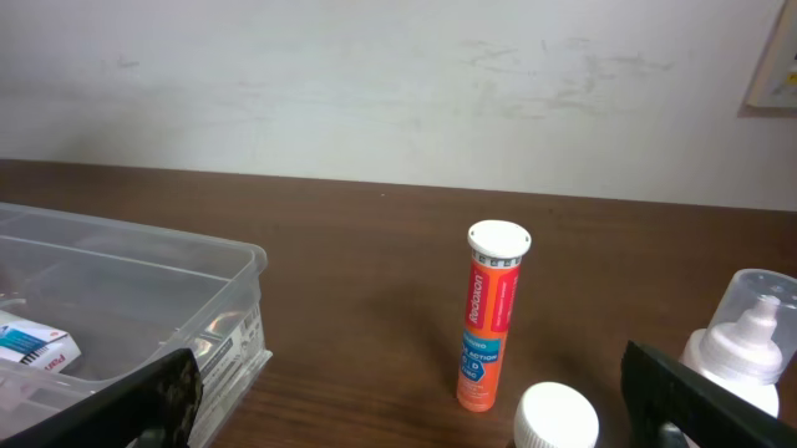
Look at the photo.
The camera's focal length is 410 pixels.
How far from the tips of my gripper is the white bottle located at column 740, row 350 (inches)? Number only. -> 7.1
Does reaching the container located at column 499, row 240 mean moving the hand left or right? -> right
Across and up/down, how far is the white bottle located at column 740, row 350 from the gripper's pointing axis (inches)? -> 6.1 to the right; 2.2 down
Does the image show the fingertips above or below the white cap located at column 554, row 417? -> above
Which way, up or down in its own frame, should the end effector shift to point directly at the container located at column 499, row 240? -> down
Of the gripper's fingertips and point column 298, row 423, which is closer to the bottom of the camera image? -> point column 298, row 423
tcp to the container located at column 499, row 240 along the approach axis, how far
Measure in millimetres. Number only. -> 125
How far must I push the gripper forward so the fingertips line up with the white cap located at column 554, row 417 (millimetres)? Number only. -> 36
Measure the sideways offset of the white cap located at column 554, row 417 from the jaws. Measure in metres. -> 0.060 to the right
